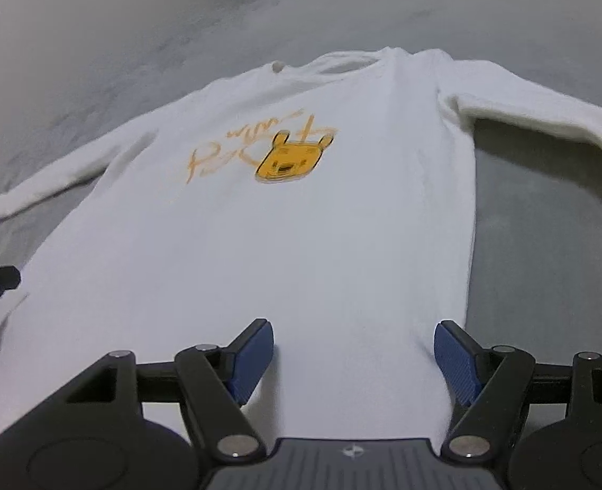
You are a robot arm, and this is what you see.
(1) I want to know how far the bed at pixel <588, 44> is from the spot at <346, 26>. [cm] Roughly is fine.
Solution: Around 37 centimeters
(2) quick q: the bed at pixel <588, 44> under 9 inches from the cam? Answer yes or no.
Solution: No
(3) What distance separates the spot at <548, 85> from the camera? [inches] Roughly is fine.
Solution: Around 11 inches
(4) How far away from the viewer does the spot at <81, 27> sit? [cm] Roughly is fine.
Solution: Around 128 centimeters
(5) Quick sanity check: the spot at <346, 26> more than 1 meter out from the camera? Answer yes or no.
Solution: No
